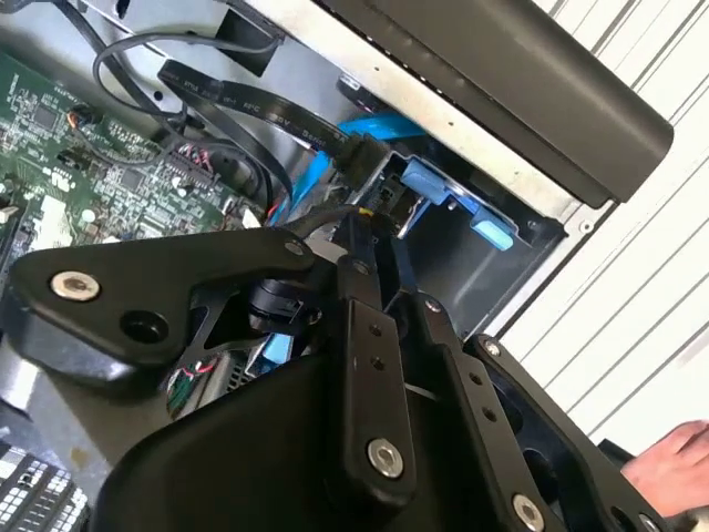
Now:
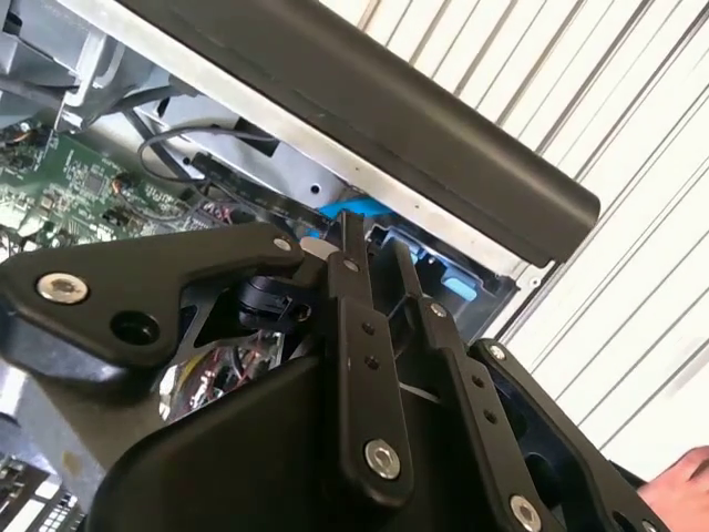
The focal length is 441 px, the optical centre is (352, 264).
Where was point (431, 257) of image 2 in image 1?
[453, 201]
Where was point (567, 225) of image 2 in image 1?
[634, 155]
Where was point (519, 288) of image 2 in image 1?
[566, 234]
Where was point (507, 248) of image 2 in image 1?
[558, 183]
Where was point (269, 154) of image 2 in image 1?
[260, 73]
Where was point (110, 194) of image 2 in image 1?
[66, 131]
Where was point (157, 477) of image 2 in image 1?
on the gripper
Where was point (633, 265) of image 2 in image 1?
[651, 229]
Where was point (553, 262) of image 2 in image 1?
[611, 201]
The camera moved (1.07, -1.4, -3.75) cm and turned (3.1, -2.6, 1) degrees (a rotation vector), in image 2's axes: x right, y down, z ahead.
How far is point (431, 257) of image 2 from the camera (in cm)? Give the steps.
Match in image 1: (453, 201)
Lens distortion: small
With the camera's turn undone = (453, 201) rotated by (-3.1, 2.6, -1) degrees = (473, 223)
Shift in x = 473 - 431 = 42 px
Pixels from centre = 473 - 352 = 121 px
Depth = (focal length * move right - pixels from centre * move ahead) / shift = (441 * 1.07 - 121 * (-3.75)) / 42 = (471.87 - (-453.75)) / 42 = 925.62 / 42 = 22.0 cm
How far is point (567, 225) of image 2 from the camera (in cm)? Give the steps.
Match in image 1: (634, 155)
Lens distortion: small
With the camera's turn undone = (634, 155) rotated by (-3.1, 2.6, -1) degrees = (658, 172)
Shift in x = 658 - 567 = 91 px
Pixels from centre = 658 - 352 = 306 px
Depth = (focal length * move right - pixels from centre * move ahead) / shift = (441 * 1.07 - 306 * (-3.75)) / 91 = (471.87 - (-1147.5)) / 91 = 1619.37 / 91 = 17.8 cm
